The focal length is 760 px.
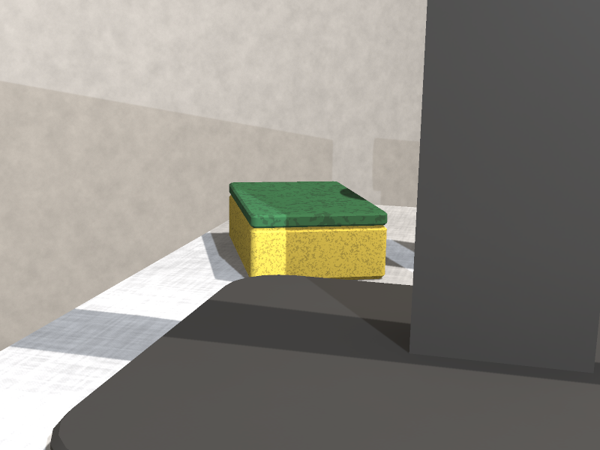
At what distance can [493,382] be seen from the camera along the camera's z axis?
8.68 inches

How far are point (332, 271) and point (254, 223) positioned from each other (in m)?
0.043

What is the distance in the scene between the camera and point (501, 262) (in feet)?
0.752

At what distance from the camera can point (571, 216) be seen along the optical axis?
0.727ft

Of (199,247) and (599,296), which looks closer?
(599,296)

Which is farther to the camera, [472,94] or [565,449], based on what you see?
[472,94]

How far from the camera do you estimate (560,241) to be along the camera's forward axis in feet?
0.734

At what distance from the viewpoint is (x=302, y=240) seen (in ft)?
1.145

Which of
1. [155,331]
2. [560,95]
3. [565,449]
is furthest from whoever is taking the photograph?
[155,331]

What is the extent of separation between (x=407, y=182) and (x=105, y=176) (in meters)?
1.345

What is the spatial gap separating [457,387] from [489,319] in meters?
0.027

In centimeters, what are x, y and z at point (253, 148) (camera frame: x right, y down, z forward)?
(-17.9, -29.1, 292.5)

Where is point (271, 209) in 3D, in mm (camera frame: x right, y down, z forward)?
(-13, -7, 357)

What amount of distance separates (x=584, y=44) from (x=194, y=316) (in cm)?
15.6

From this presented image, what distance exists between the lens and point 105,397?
0.206 meters

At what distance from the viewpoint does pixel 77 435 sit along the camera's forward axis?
18.5cm

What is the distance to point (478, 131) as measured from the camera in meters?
0.223
